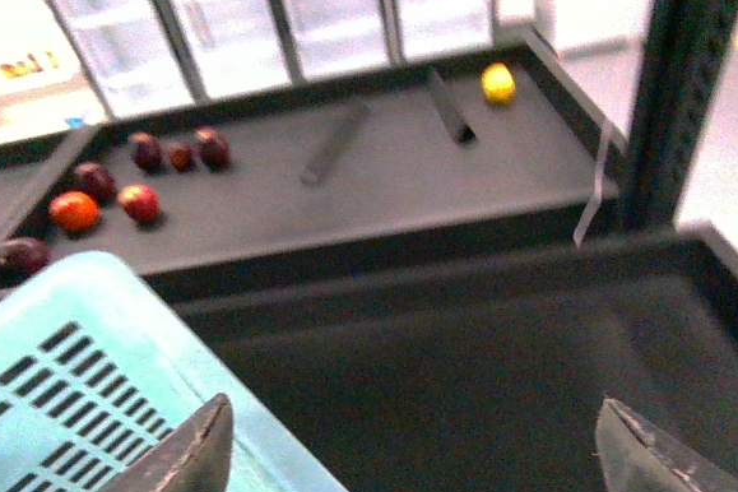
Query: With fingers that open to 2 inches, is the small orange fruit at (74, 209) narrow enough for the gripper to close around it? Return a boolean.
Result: False
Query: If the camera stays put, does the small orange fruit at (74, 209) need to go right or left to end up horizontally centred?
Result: Right.
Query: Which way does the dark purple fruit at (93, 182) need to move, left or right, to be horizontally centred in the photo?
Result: Right.
